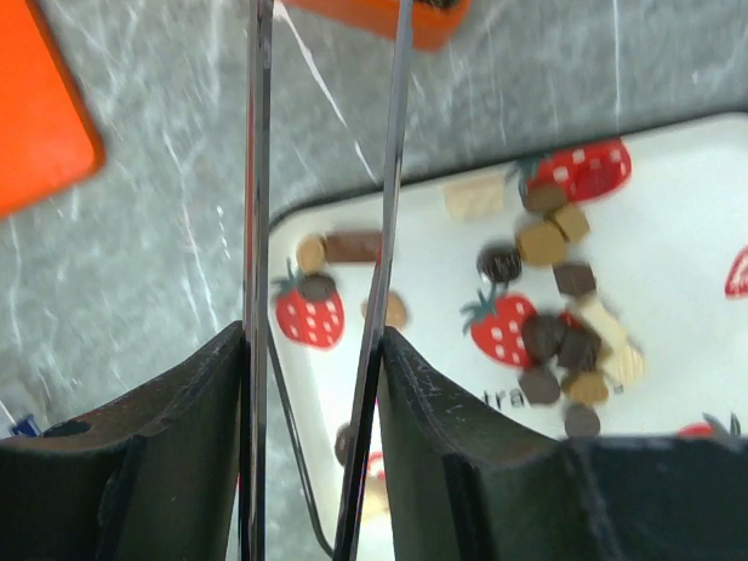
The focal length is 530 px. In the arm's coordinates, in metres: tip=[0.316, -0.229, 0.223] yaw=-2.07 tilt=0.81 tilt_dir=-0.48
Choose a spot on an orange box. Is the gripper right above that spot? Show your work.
Orange box: at (365, 3)
Spot straight below the gripper: (332, 277)
Offset right in the picture ≈ 0.018 m
Offset up in the picture ≈ 0.158 m
Picture right, in the arm's axes = (cos(yaw), sin(yaw)) = (cos(-2.07), sin(-2.07)) = (-0.479, -0.878)
Picture up, in the arm's axes = (-sin(yaw), cos(yaw)) = (0.878, -0.479)
Move = offset right · picture right + offset up · picture up = 0.018 · (-0.479, -0.878) + 0.158 · (0.878, -0.479) = (0.130, -0.091) m
New position = tip + move = (0.316, -0.229) + (0.130, -0.091) = (0.446, -0.320) m
Distance to move = √(0.130² + (-0.091)²) = 0.159 m
Lined up (within 0.02 m)? 0.159 ≥ 0.02, so no
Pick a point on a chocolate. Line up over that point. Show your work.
Chocolate: at (575, 279)
Spot straight below the gripper: (332, 277)
Offset right in the picture ≈ 0.155 m
Offset up in the picture ≈ 0.002 m
Picture right, in the arm's axes = (cos(yaw), sin(yaw)) = (cos(-2.07), sin(-2.07)) = (-0.479, -0.878)
Picture up, in the arm's axes = (-sin(yaw), cos(yaw)) = (0.878, -0.479)
Move = offset right · picture right + offset up · picture up = 0.155 · (-0.479, -0.878) + 0.002 · (0.878, -0.479) = (-0.072, -0.137) m
New position = tip + move = (0.316, -0.229) + (-0.072, -0.137) = (0.244, -0.366) m
Distance to move = √((-0.072)² + (-0.137)²) = 0.155 m
Lined up to begin with (within 0.02 m)? 0.155 ≥ 0.02, so no
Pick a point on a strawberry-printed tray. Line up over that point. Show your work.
Strawberry-printed tray: at (690, 190)
Spot straight below the gripper: (332, 277)
Offset right in the picture ≈ 0.232 m
Offset up in the picture ≈ 0.061 m
Picture right, in the arm's axes = (cos(yaw), sin(yaw)) = (cos(-2.07), sin(-2.07)) = (-0.479, -0.878)
Picture up, in the arm's axes = (-sin(yaw), cos(yaw)) = (0.878, -0.479)
Move = offset right · picture right + offset up · picture up = 0.232 · (-0.479, -0.878) + 0.061 · (0.878, -0.479) = (-0.058, -0.233) m
New position = tip + move = (0.316, -0.229) + (-0.058, -0.233) = (0.258, -0.462) m
Distance to move = √((-0.058)² + (-0.233)²) = 0.240 m
Lined up to begin with (within 0.02 m)? 0.240 ≥ 0.02, so no
